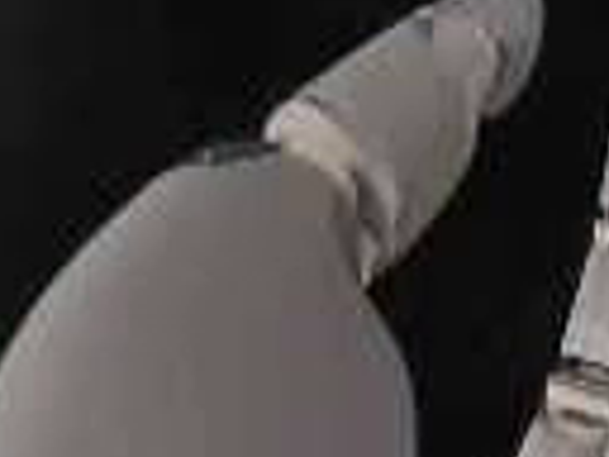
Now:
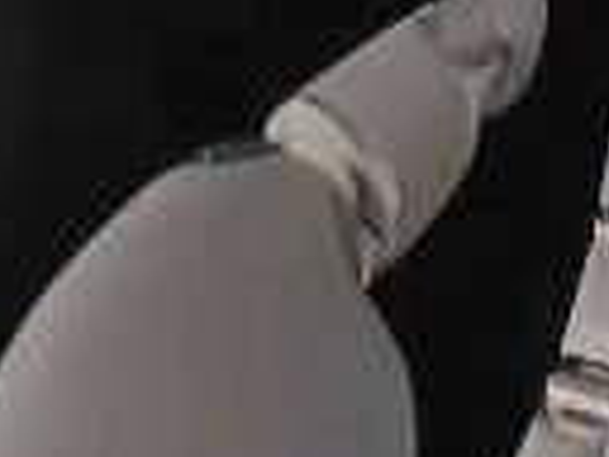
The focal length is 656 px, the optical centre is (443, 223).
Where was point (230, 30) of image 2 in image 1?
out of view
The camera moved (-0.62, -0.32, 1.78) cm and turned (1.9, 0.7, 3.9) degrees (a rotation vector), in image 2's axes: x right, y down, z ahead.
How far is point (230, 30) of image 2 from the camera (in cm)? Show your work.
In image 1: out of view, so can't triangulate
Estimated depth ≈ 66.9 cm
